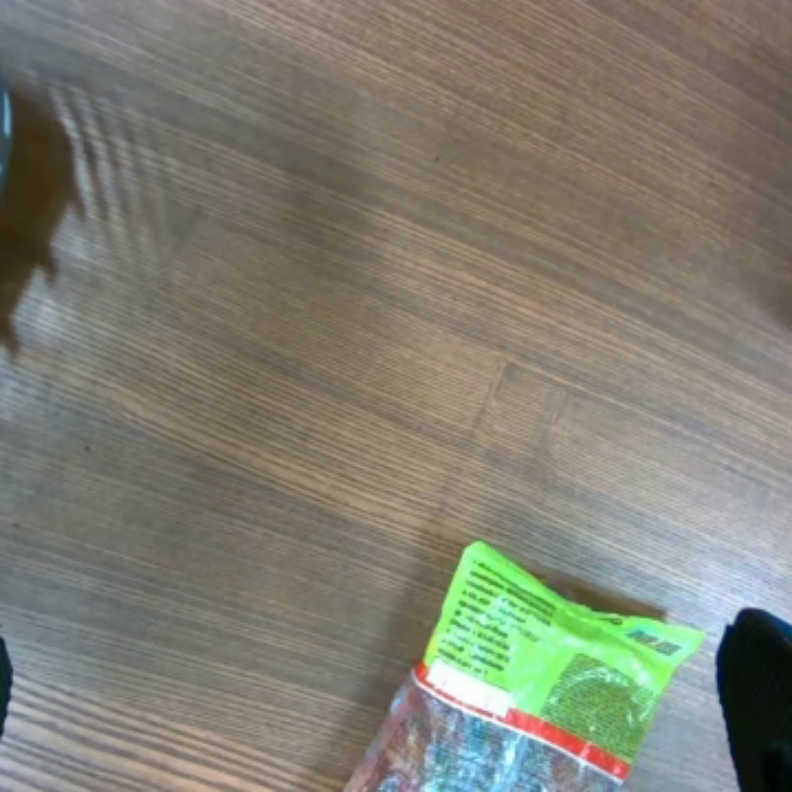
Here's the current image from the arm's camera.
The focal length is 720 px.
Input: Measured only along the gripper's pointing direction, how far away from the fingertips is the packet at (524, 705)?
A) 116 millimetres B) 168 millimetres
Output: B
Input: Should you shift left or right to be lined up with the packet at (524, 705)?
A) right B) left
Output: A
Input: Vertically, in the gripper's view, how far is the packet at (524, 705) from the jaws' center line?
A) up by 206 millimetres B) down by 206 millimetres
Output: B
